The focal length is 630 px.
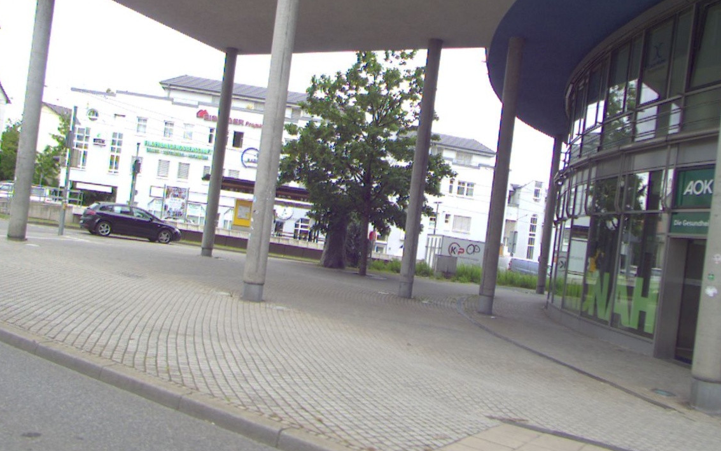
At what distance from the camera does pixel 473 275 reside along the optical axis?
3127cm

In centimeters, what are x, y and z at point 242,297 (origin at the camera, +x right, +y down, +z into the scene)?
(-226, 131, 1196)

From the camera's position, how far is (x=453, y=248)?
113 ft

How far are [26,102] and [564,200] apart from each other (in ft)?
47.9

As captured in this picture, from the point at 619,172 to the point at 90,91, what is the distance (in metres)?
49.2

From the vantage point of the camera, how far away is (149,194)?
176 feet

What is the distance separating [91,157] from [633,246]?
160 feet

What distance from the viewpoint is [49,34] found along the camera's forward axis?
50.7 ft

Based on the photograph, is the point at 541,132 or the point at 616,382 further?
the point at 541,132

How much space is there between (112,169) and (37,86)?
4020 centimetres

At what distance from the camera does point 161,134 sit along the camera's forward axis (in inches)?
2111

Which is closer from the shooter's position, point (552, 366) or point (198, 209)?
point (552, 366)

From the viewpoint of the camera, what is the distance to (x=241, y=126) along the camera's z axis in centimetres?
5432

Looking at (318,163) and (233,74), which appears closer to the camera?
(233,74)

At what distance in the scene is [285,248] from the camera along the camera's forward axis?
3852 centimetres

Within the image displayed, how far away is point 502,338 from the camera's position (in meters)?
12.3

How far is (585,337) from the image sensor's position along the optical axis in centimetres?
1390

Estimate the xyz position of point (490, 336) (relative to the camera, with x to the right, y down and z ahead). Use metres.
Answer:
(2.52, 2.08, 12.24)

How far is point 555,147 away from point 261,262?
20.4 meters

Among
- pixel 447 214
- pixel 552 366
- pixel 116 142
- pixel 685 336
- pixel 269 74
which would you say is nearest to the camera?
pixel 552 366

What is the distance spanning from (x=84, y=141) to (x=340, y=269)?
36117mm

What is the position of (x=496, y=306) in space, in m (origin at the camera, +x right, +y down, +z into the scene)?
(4.09, 2.35, 18.89)

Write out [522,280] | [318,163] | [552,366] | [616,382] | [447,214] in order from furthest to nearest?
[447,214] > [522,280] > [318,163] > [552,366] > [616,382]
